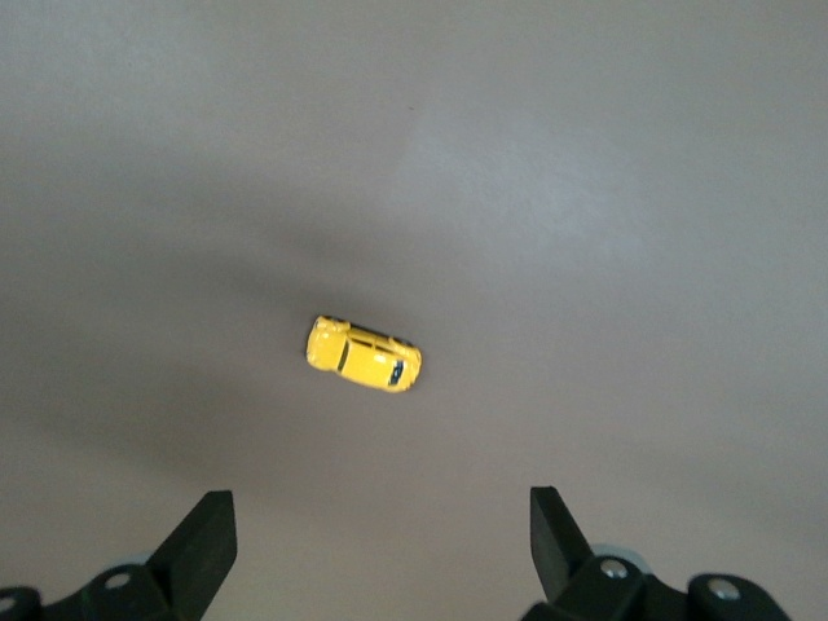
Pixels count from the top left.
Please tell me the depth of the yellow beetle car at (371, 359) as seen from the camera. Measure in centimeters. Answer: 44.3 cm
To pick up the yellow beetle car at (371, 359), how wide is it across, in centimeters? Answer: 4.9 cm
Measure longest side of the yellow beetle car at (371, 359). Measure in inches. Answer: 4.1 in
